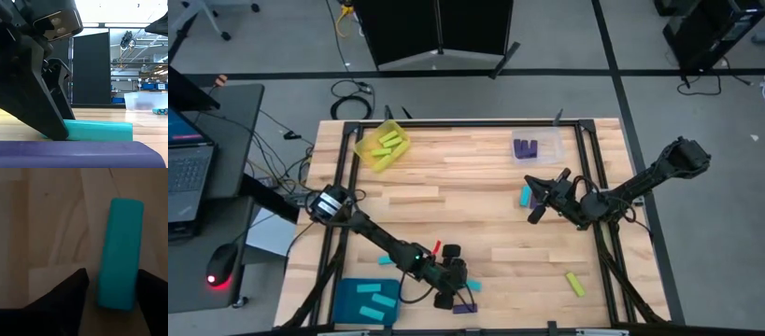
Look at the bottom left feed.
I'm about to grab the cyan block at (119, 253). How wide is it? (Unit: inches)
0.8

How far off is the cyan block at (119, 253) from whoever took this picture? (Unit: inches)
3.5

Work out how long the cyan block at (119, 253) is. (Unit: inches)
2.5

